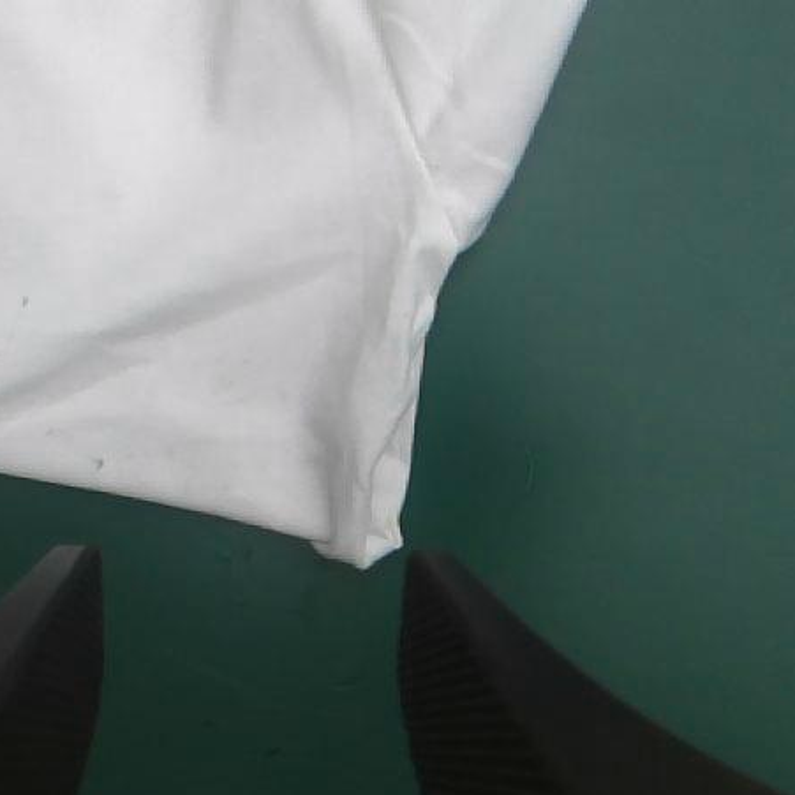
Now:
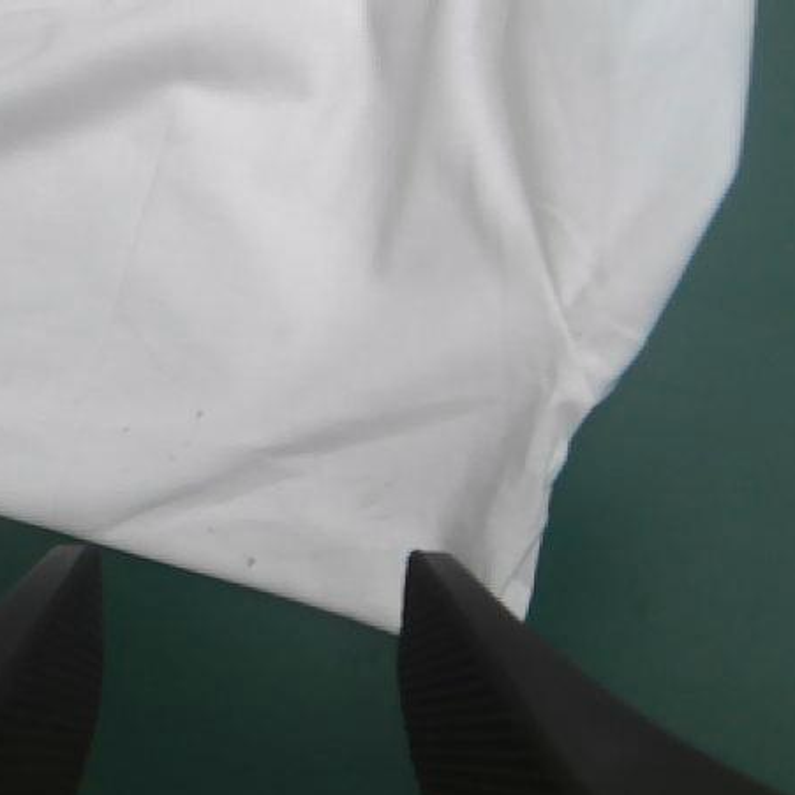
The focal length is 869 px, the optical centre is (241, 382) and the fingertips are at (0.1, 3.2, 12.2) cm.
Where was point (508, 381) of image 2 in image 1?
[363, 231]
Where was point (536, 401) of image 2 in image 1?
[395, 250]
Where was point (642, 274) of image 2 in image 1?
[504, 90]
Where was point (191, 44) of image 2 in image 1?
out of view
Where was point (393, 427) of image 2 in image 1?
[243, 296]
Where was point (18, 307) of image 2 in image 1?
out of view
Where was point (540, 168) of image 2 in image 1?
out of view
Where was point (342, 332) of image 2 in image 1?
[177, 191]
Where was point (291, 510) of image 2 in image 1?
[139, 402]
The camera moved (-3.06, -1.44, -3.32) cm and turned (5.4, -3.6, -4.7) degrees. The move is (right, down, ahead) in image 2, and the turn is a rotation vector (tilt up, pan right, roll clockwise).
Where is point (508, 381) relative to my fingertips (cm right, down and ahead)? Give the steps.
In image 1: (363, 231)
Lens distortion: small
Without the rotation = (363, 231) rotated by (-5.4, 3.6, 4.7) degrees = (426, 326)
Shift in x = 426 - 508 = -82 px
Pixels from centre = 426 - 241 = 185 px
Depth = (focal length * move right - pixels from centre * move ahead) / shift = (869 * (-3.06) - 185 * (-3.32)) / (-82) = (-2659.14 - (-614.2)) / (-82) = -2044.94 / (-82) = 24.9 cm
Right of the camera = (x - centre x) * depth / focal length = (508 - 241) * 24.9 / 869 = 7.7 cm
Down from the camera = (y - centre y) * depth / focal length = (381 - 382) * 24.9 / 869 = 0.0 cm
From the fingertips = (right, down, depth) - fingertips = (7.7, 0.0, 24.9) - (0.1, 3.2, 12.2) = (7.6, -3.2, 12.7) cm
Would closing now pinch that exact spot? no
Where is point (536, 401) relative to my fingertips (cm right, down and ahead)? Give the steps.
In image 1: (395, 250)
Lens distortion: small
Without the rotation = (395, 250) rotated by (-5.4, 3.6, 4.7) degrees = (457, 347)
Shift in x = 457 - 536 = -79 px
Pixels from centre = 457 - 241 = 216 px
Depth = (focal length * move right - pixels from centre * move ahead) / shift = (869 * (-3.06) - 216 * (-3.32)) / (-79) = (-2659.14 - (-717.12)) / (-79) = -1942.02 / (-79) = 24.6 cm
Right of the camera = (x - centre x) * depth / focal length = (536 - 241) * 24.6 / 869 = 8.4 cm
Down from the camera = (y - centre y) * depth / focal length = (401 - 382) * 24.6 / 869 = 0.5 cm
From the fingertips = (right, down, depth) - fingertips = (8.4, 0.5, 24.6) - (0.1, 3.2, 12.2) = (8.3, -2.7, 12.4) cm
Would closing now pinch that exact spot? no
